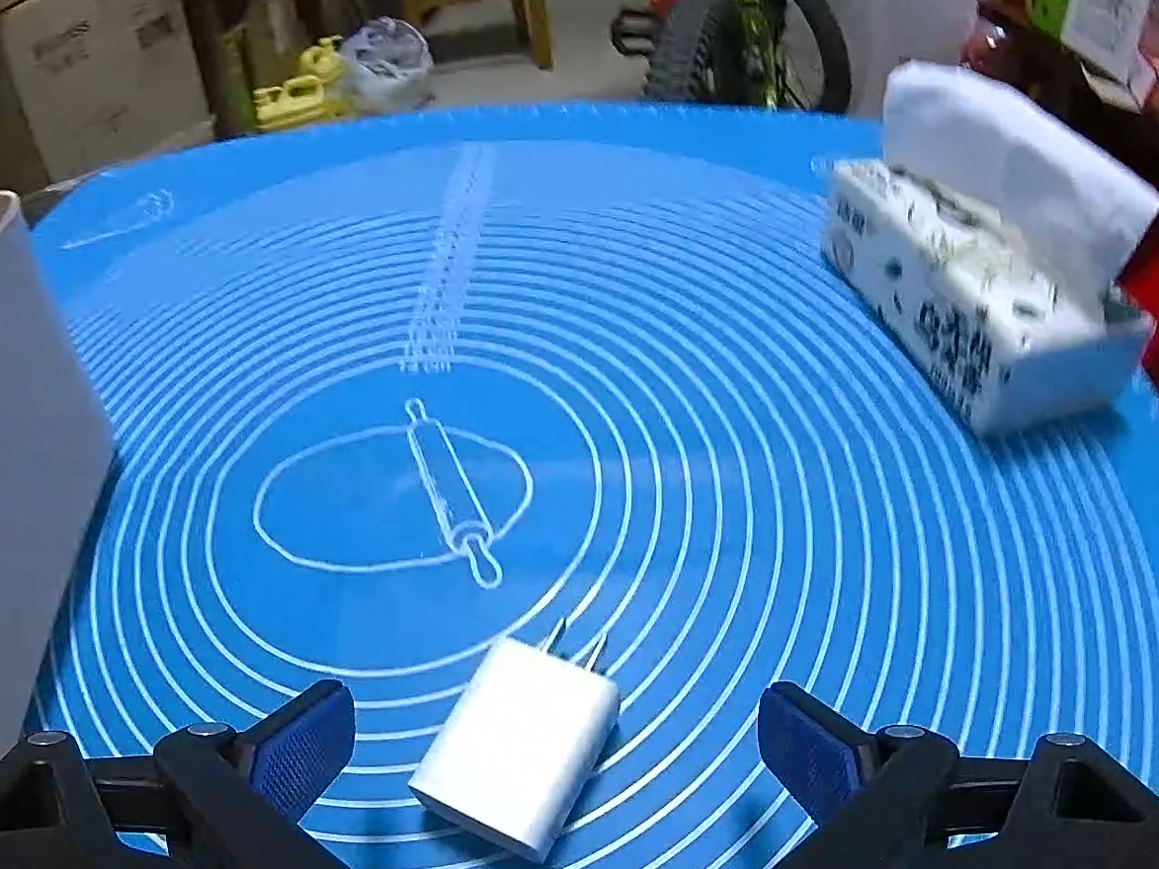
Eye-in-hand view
What's the white charger's width?
1: 0.081 m
2: 0.054 m
3: 0.035 m
3
The tissue pack located at 1013,353 and the white charger located at 519,745: distance?
1: 0.405 m
2: 0.097 m
3: 0.198 m
4: 0.047 m
3
